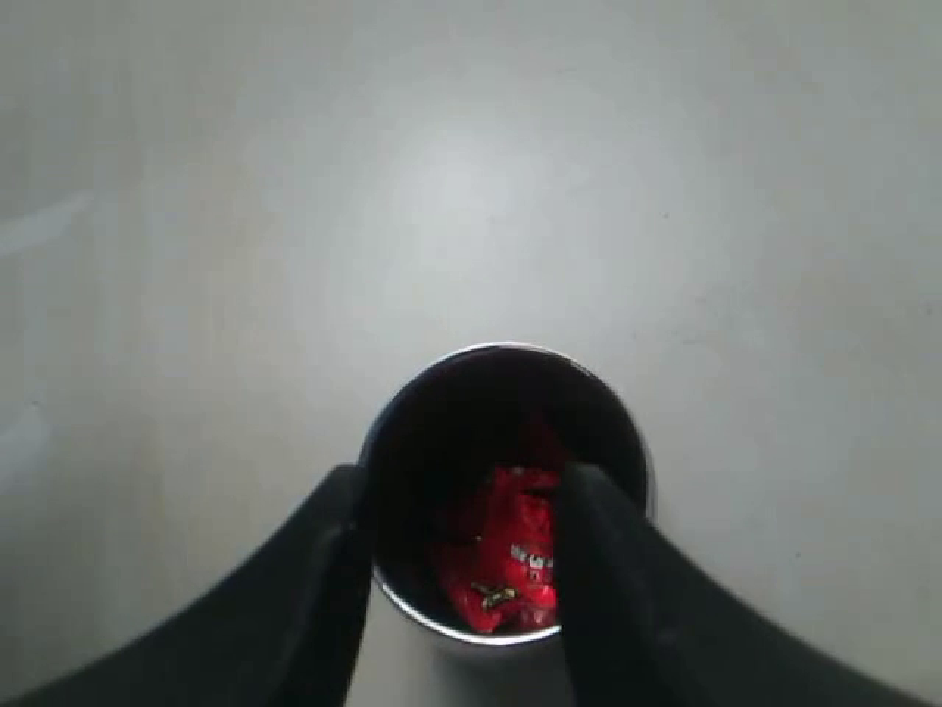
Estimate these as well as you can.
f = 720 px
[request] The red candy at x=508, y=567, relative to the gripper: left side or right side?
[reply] right
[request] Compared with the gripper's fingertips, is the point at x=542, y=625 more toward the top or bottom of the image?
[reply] bottom
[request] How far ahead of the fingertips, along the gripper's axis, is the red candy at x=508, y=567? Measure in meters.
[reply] about 0.046 meters
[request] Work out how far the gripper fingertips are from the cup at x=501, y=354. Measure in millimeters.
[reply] about 62 millimeters
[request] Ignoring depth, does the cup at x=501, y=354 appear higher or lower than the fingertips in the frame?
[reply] higher
